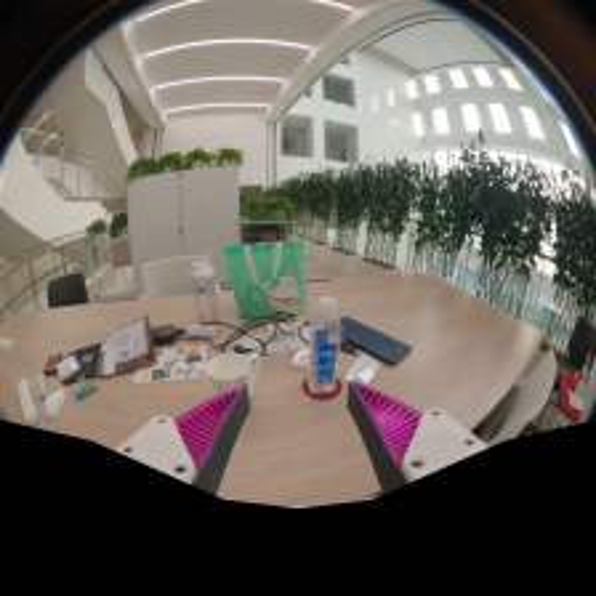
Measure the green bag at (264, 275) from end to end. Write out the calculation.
Real span ~ 24.7 cm
Endpoints: (262, 242), (267, 314)
Apparent span = sqrt((267 - 262)**2 + (314 - 242)**2) = 72 px
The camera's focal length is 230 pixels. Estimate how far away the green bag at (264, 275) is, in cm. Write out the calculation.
Distance from the camera = focal length * real span / apparent span = 230 * 24.7 / 72 = 78.9 cm
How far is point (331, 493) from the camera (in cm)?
25.2
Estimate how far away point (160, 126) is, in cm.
495.7
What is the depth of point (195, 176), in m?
2.471
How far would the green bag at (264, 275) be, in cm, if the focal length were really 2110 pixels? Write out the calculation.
Distance from the camera = focal length * real span / apparent span = 2110 * 24.7 / 72 = 723.8 cm
